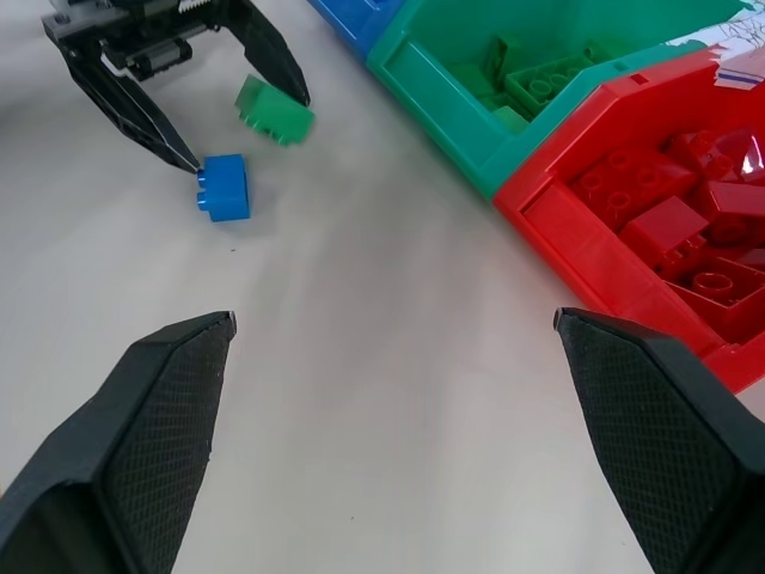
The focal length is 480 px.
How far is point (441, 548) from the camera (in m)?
0.172
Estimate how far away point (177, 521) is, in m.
0.072
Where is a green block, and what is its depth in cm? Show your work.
Pixel: (269, 113)
Edges: (239, 95), (308, 133)
Apparent span = √((308 − 239)² + (133 − 95)²) = 79 px
Real span ≈ 4.3 cm
Depth = focal length × real span ÷ apparent span = 480 × 4.3 ÷ 79 = 26.1 cm
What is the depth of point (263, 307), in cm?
21.6
